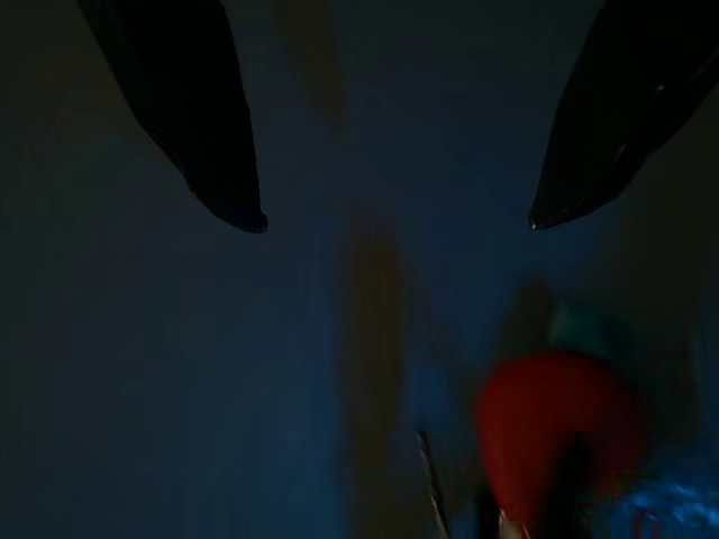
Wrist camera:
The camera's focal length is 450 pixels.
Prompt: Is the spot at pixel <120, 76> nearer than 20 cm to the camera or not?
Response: Yes.

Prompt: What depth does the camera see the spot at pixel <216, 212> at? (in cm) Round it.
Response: Approx. 10 cm.

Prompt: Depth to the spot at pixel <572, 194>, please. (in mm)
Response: Approx. 94 mm.

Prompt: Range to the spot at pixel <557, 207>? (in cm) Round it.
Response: Approx. 10 cm.

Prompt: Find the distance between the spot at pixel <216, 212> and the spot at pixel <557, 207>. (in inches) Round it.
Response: Approx. 3 in.

